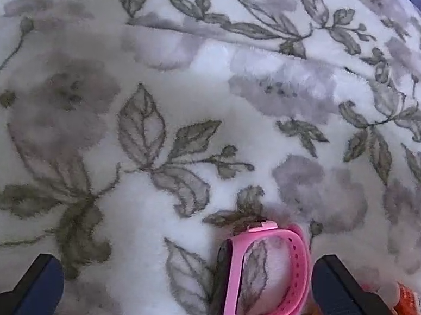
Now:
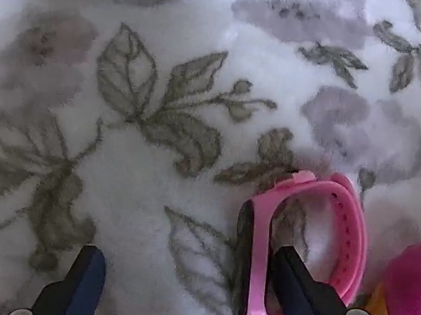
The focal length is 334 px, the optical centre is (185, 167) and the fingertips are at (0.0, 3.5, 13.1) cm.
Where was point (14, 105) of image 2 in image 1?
[45, 141]
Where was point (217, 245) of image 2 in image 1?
[201, 269]
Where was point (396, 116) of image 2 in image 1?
[345, 181]
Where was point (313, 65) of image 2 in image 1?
[285, 137]
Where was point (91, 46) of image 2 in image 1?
[114, 100]
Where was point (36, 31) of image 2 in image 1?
[66, 77]
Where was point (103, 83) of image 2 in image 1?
[123, 135]
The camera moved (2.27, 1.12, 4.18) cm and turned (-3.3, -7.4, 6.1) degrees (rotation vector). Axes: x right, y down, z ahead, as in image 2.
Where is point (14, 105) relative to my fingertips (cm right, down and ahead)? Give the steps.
In image 1: (45, 141)
Lens distortion: too large to triangulate
Estimated depth ≈ 13.6 cm
Right of the camera ≈ -7.8 cm
Down from the camera ≈ -2.8 cm
Offset = (right, down, depth) - fingertips = (-7.8, -2.8, 13.6) - (0.0, 3.5, 13.1) = (-7.8, -6.3, 0.5) cm
Between the fingers? no
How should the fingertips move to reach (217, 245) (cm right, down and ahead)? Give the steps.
In image 1: (201, 269)
Lens distortion: small
With the camera's turn undone = (201, 269) rotated by (3.3, 7.4, -6.1) degrees = (254, 245)
Disparity in x = 254 - 217 = 37 px
Pixels from centre = 254 - 185 = 69 px
Depth = (focal length × move right - pixels from centre × move ahead) / disparity = (334 × 2.27 - 69 × 4.18) / 37 = (758.18 - 288.42) / 37 = 469.76 / 37 = 12.7 cm
Right of the camera = (x - centre x) × depth / focal length = (217 - 185) × 12.7 / 334 = 1.2 cm
Down from the camera = (y - centre y) × depth / focal length = (245 - 167) × 12.7 / 334 = 3.0 cm
Offset = (right, down, depth) - fingertips = (1.2, 3.0, 12.7) - (0.0, 3.5, 13.1) = (1.2, -0.5, -0.4) cm
Between the fingers? yes
